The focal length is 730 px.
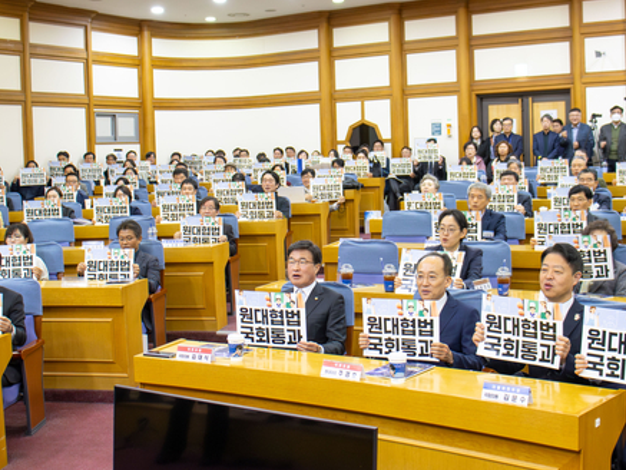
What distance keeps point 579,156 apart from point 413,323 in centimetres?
710

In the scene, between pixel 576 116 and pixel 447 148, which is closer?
pixel 576 116

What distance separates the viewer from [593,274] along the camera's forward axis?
423cm

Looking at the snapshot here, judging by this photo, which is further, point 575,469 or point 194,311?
point 194,311

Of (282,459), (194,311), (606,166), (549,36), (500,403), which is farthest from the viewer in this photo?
(549,36)

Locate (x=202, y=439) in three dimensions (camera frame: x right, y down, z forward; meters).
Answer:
(-0.31, 0.58, 2.08)

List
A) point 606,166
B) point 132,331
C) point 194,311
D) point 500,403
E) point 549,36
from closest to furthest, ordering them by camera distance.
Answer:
point 500,403 < point 132,331 < point 194,311 < point 606,166 < point 549,36

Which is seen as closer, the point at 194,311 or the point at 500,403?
the point at 500,403

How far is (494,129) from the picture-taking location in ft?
40.2

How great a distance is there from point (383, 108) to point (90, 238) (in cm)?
855

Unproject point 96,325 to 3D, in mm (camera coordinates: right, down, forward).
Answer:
(-1501, 634, 5154)

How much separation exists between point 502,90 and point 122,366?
10922 millimetres

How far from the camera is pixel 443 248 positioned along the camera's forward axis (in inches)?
189

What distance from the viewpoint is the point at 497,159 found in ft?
39.2

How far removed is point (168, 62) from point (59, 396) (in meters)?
12.5

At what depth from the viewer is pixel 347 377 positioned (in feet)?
9.15

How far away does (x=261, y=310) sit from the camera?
3481 millimetres

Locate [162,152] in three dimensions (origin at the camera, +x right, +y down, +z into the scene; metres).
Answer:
(-3.38, -1.85, 16.66)

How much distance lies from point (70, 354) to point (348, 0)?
11125 mm

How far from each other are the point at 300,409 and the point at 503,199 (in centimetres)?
522

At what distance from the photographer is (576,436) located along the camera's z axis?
7.21 feet

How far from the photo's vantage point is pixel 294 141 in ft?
53.7

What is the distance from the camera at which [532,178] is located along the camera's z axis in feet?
35.4
